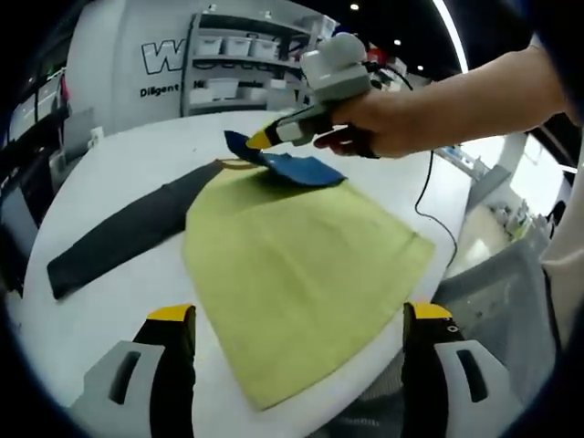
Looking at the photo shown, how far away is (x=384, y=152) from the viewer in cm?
19.6

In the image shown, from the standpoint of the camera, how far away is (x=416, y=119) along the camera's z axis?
143mm

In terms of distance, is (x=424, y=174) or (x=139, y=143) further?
(x=424, y=174)

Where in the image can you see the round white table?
(119, 155)

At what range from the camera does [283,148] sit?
55.0 centimetres

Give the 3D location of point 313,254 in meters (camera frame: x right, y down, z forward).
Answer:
(0.023, 0.047, 0.251)

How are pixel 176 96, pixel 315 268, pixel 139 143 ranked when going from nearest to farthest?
pixel 315 268 < pixel 139 143 < pixel 176 96

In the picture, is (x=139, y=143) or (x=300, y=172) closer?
(x=300, y=172)

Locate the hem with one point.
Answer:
(274, 401)

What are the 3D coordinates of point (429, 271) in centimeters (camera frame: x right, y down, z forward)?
(21.9, 8.7, 25.4)

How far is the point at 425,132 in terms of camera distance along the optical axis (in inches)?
5.74

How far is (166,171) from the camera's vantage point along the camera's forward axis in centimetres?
35.5

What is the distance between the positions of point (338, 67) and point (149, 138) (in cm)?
72.6

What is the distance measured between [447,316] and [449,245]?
351 mm

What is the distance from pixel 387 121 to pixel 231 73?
286.9 cm

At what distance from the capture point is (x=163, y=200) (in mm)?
277

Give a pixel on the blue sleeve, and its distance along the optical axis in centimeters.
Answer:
(297, 168), 43.6 centimeters

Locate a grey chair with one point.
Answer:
(511, 292)

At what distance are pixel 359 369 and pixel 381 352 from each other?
0.105 ft

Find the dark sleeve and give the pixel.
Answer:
(114, 239)

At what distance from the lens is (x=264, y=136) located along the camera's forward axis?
0.235 meters

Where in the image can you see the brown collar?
(235, 164)

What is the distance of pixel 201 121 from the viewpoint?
0.738 meters
